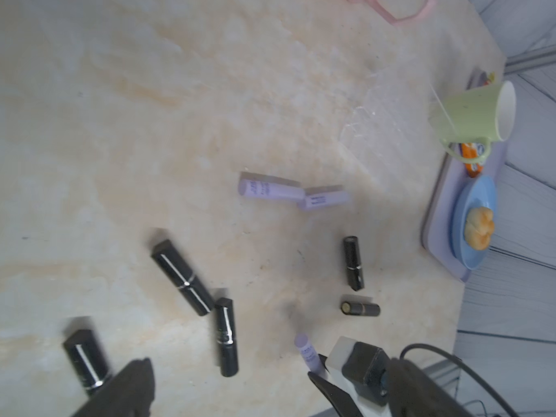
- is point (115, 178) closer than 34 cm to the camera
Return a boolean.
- True
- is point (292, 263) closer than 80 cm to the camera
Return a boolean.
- True
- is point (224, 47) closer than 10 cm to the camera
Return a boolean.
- False
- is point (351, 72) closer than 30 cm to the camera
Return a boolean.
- False
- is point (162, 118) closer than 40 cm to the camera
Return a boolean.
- True
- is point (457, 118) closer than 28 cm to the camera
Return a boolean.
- False
